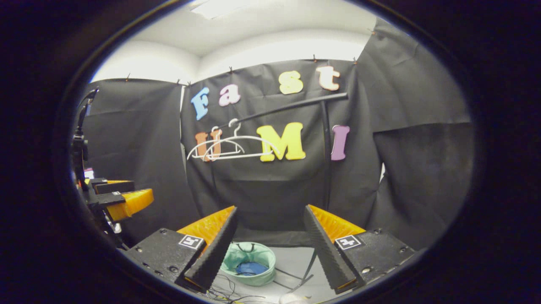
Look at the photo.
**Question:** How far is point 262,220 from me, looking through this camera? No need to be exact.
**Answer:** 116cm

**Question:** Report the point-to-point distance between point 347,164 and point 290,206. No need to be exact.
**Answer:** 63cm

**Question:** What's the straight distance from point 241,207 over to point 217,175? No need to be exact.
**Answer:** 40cm

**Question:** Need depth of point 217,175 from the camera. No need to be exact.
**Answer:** 118cm

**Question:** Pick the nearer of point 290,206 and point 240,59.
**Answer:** point 290,206

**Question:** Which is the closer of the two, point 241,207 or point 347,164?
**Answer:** point 347,164

